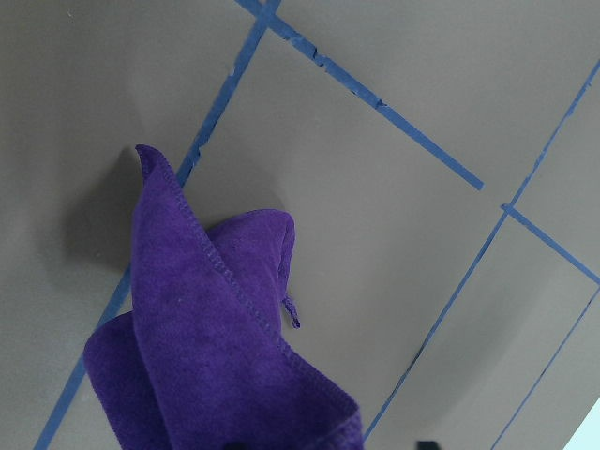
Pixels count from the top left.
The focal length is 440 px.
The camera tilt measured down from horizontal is 51 deg.
